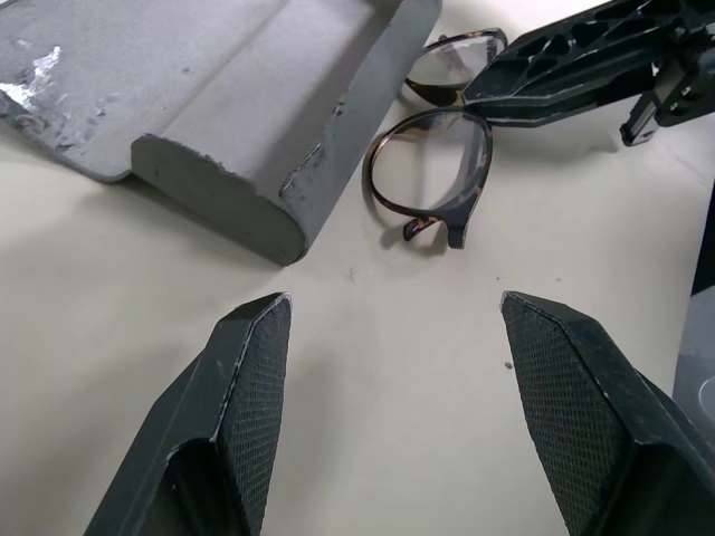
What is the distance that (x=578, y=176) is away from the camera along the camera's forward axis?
0.219 metres

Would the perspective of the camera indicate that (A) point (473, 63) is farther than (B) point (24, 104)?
Yes

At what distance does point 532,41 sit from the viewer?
164 millimetres

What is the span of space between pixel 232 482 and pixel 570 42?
0.582ft

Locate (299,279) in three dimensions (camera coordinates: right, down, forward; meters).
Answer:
(-0.020, 0.004, 0.154)

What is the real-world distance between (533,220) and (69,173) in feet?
0.602

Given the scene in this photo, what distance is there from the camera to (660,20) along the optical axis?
0.493ft

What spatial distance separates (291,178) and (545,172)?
0.150 meters

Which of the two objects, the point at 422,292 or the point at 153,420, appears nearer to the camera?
the point at 153,420

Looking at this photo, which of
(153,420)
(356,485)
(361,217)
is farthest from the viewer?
(361,217)

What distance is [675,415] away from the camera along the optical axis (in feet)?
0.199

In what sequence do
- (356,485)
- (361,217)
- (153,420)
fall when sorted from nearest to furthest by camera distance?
(153,420)
(356,485)
(361,217)

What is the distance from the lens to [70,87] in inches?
6.36

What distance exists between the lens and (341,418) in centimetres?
13.4

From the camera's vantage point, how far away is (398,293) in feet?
0.532

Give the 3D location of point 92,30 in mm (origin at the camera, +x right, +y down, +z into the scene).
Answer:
(-106, -95, 174)

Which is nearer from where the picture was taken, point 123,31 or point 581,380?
point 581,380

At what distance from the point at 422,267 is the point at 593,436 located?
109 millimetres

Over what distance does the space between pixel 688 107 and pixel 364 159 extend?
127 mm

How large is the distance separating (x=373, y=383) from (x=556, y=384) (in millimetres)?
74

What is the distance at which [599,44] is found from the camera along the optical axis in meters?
0.156

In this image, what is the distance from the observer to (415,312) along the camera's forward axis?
160 mm

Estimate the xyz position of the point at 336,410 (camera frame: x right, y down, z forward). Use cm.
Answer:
(-0.6, 4.4, 13.5)
